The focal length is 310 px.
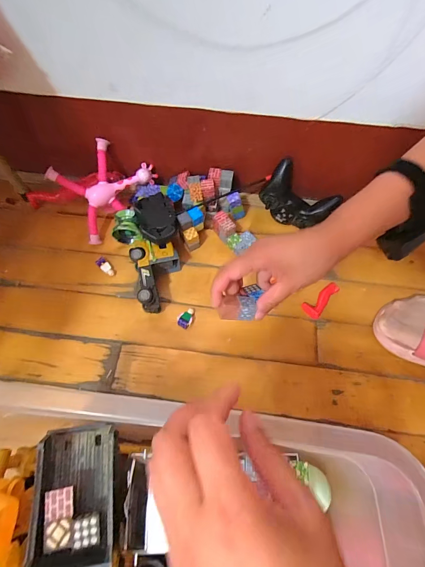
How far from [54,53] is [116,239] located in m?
0.26

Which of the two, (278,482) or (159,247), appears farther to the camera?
(159,247)

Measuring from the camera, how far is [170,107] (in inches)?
17.28

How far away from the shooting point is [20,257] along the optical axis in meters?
0.54

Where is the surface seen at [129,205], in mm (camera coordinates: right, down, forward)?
(-149, -141, 558)

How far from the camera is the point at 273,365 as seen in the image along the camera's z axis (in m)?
0.47

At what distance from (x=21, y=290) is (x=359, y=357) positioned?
54.9cm

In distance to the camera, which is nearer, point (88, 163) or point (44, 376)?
point (44, 376)

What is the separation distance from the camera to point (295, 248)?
1.020 ft

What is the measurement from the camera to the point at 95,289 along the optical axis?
0.51 meters

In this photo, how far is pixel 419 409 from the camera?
17.23 inches

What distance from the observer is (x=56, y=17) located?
1.079ft

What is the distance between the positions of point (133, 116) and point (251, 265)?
0.31 m

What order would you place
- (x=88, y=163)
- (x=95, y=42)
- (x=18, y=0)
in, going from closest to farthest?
(x=18, y=0), (x=95, y=42), (x=88, y=163)

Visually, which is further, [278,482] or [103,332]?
[103,332]

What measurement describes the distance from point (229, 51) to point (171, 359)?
413mm

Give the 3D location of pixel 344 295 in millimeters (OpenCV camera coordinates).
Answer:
(218, 20, 508)

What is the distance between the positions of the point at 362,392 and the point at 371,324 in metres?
0.11

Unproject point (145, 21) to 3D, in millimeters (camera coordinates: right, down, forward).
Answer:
(-70, -272, 321)

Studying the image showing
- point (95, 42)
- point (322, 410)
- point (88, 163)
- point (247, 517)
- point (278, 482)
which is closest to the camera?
point (247, 517)

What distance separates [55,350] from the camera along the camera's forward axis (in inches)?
18.51

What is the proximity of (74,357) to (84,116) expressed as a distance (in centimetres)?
36.6

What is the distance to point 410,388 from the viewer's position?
45.2cm
